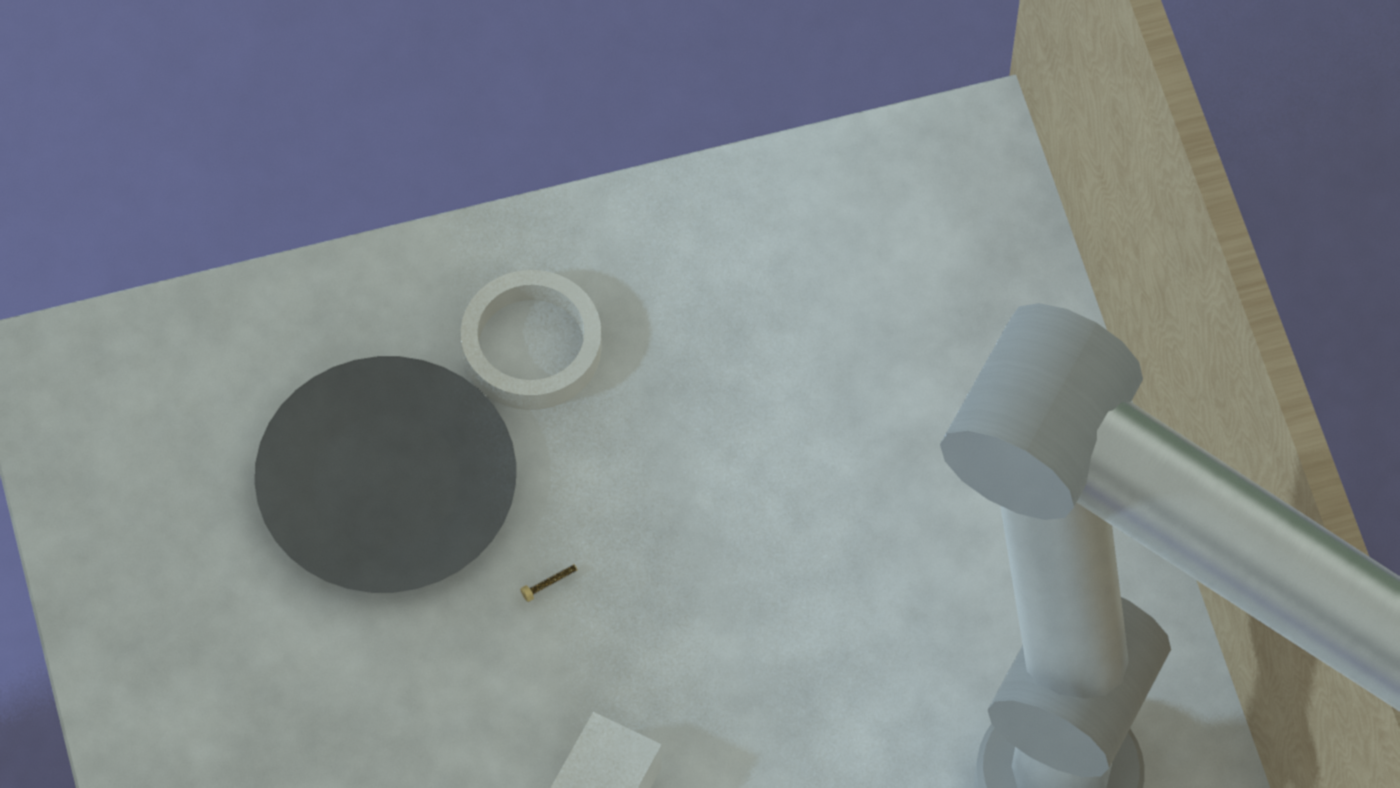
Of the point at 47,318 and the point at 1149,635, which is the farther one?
the point at 47,318

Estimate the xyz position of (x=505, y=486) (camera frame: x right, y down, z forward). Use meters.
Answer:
(-0.136, 0.065, 3.418)

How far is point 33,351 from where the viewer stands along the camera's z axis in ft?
11.414

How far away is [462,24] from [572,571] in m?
1.281

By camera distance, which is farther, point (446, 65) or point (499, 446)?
point (446, 65)

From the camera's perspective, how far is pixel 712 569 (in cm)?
341.0

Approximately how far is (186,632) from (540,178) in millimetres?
1204

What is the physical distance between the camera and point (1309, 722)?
10.453 ft

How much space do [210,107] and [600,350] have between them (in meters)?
1.158

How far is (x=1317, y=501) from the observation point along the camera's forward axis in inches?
119.32

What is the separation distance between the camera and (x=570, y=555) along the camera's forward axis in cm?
341.4

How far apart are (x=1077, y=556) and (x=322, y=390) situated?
2.307 ft

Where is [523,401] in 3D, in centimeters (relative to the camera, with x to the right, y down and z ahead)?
(-12.5, 0.5, 345.1)

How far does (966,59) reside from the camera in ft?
15.007

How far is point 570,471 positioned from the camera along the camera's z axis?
3442mm

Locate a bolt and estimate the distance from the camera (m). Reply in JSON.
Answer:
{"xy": [546, 583], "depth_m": 3.396}

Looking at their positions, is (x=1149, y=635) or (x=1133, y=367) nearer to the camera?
(x=1133, y=367)

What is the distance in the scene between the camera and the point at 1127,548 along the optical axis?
134.68 inches
